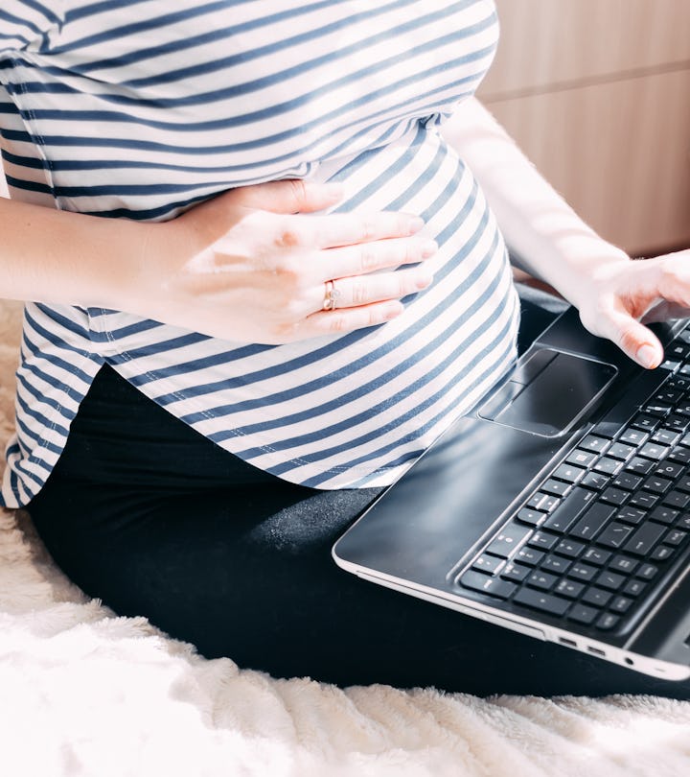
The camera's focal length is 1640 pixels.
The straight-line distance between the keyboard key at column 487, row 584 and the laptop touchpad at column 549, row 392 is 20 centimeters.
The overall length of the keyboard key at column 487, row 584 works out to 3 centimeters.
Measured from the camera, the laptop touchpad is 106 centimeters away.
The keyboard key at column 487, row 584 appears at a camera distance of 90 centimeters.
